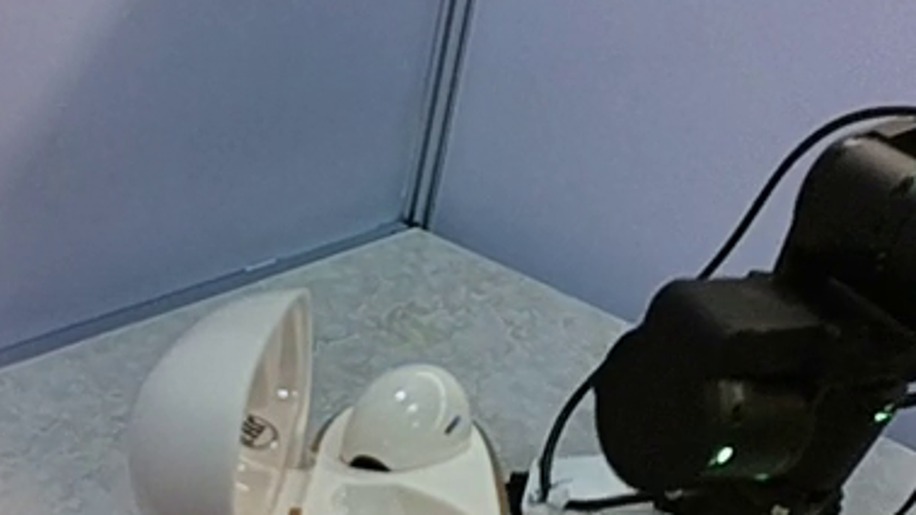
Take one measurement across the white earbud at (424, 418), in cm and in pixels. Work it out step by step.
Real span ≈ 1.3 cm
Opposite edges: (351, 418), (470, 418)
Span in the image = 470 - 351 = 119 px
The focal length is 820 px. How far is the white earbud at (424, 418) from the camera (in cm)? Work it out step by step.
Distance = focal length * real span / span in the image = 820 * 1.3 / 119 = 9.0 cm
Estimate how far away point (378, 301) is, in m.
0.83
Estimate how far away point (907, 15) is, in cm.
69.0
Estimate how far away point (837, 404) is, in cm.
26.4
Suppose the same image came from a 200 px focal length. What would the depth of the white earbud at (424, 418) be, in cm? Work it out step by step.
Distance = focal length * real span / span in the image = 200 * 1.3 / 119 = 2.2 cm
